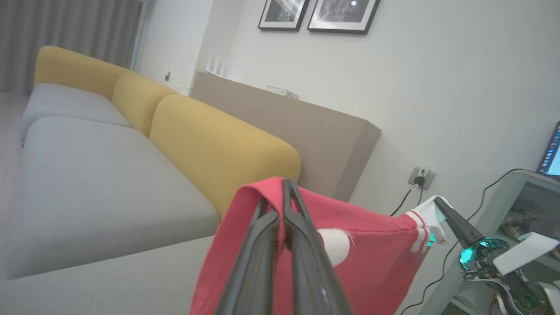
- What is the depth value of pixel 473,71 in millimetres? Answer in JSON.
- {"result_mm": 893}
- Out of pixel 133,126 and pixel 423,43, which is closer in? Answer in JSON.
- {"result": "pixel 423,43"}
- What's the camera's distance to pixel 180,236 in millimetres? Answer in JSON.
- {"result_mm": 727}
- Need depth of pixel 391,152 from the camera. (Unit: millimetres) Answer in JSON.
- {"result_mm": 1089}
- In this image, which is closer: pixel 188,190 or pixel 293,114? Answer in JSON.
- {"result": "pixel 188,190"}
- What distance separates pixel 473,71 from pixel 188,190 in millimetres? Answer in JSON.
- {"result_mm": 1346}
